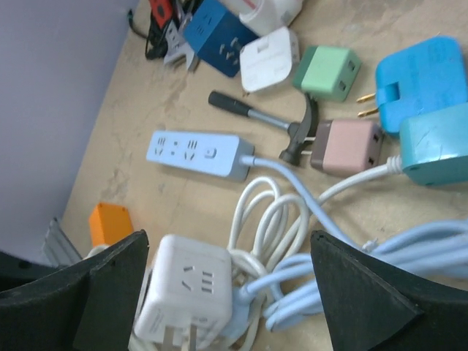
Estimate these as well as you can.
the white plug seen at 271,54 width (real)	7 cm.
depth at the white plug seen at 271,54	32 cm.
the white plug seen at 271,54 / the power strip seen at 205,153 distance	12 cm.
